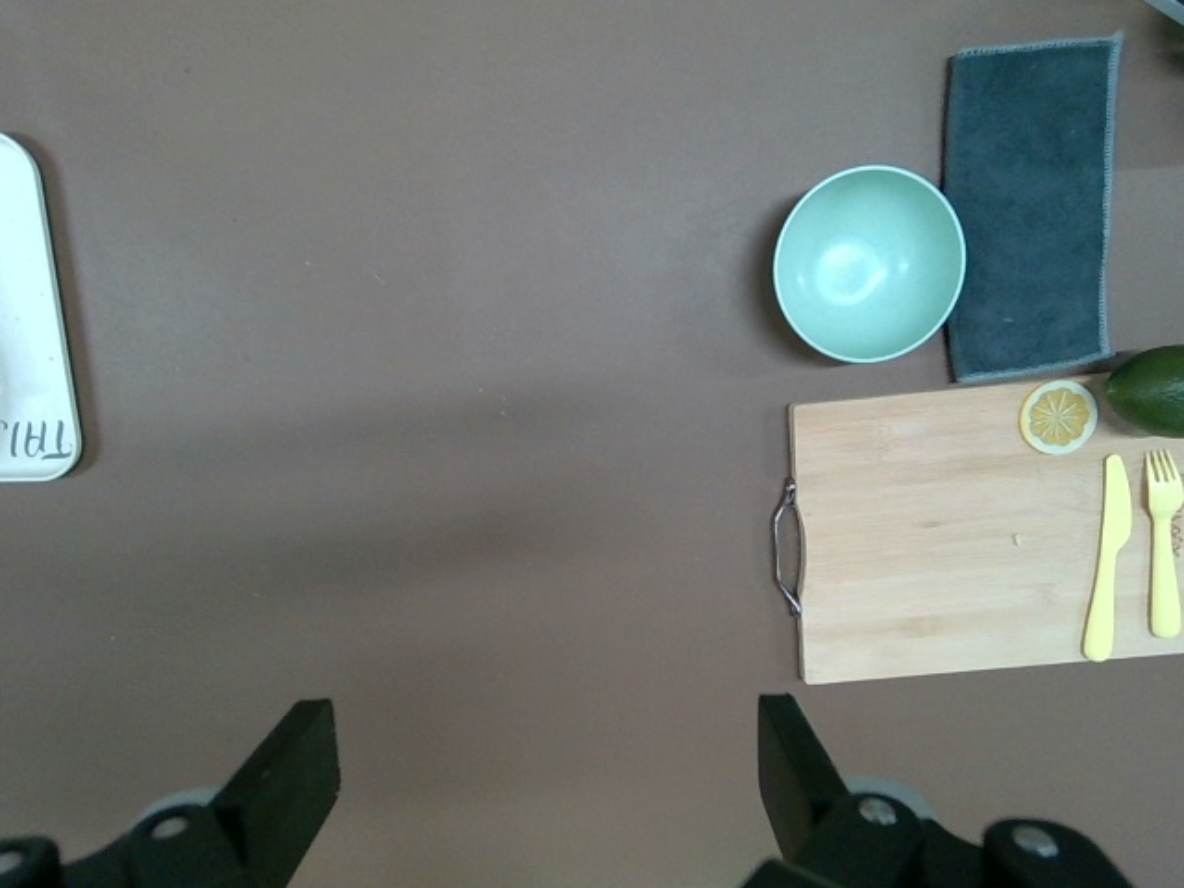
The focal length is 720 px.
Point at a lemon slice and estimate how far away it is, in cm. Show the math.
Location: (1059, 415)
Opposite edges: (1029, 445), (1086, 389)
Size in the image = √((1086 - 1029)² + (445 - 389)²) = 80 px
True size ≈ 5.9 cm
Depth = focal length × true size / size in the image = 720 × 5.9 / 80 = 53.1 cm
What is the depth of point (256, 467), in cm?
57.7
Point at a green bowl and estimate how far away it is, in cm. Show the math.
Location: (870, 258)
Opposite edges: (869, 167), (869, 361)
Size in the image = 361 - 167 = 194 px
True size ≈ 13.4 cm
Depth = focal length × true size / size in the image = 720 × 13.4 / 194 = 49.7 cm
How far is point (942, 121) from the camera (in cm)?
52.6
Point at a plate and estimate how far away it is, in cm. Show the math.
Location: (39, 407)
Opposite edges: (40, 184), (40, 480)
Size in the image = 480 - 184 = 296 px
True size ≈ 23.2 cm
Depth = focal length × true size / size in the image = 720 × 23.2 / 296 = 56.4 cm
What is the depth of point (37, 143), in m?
0.54
